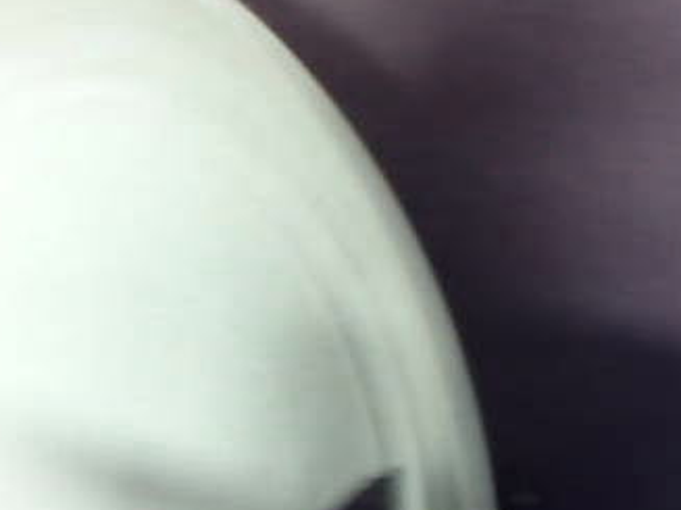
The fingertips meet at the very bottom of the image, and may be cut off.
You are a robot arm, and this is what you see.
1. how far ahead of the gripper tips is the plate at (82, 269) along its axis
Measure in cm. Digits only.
4.8
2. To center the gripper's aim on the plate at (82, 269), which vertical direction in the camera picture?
up
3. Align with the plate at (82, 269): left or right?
left
